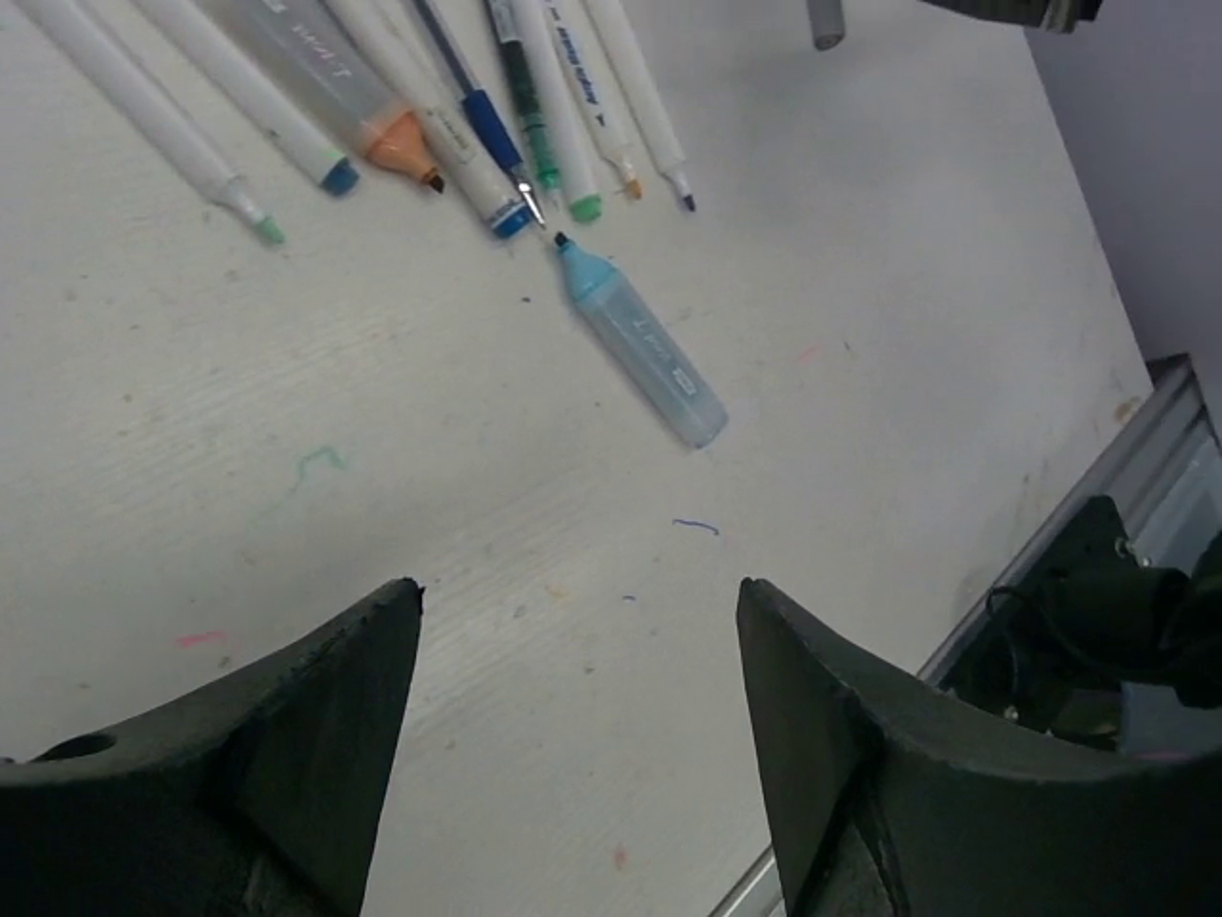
approx. length of the light blue marker located at (x=604, y=297) (metres) = 0.10
width (the light blue marker located at (x=604, y=297)) (metres) = 0.02
the white pen located at (x=659, y=134) distance from lens (metres) = 0.32
the orange cap located at (x=396, y=148) compared to the light blue marker located at (x=604, y=297), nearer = orange cap
